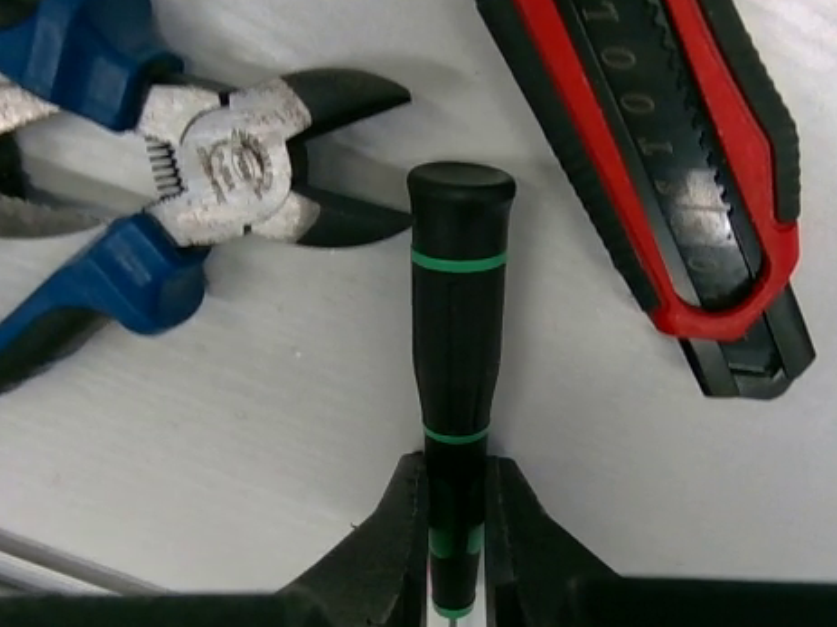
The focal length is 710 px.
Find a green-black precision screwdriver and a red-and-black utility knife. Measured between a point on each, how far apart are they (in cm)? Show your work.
Green-black precision screwdriver: pixel (461, 201), depth ≈ 10.9 cm
Red-and-black utility knife: pixel (619, 29), depth ≈ 9.9 cm
Gap in the image plane ≈ 3.1 cm
Depth gap = 10.9 − 9.9 = 1.0 cm
Total distance = √(gap in the image plane² + depth gap²) = √(3.1² + 1.0²) = 3.3 cm
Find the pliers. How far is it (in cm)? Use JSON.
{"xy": [80, 47], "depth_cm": 10.0}
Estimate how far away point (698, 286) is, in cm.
11.4
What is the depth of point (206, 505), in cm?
15.9
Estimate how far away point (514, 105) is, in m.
0.117
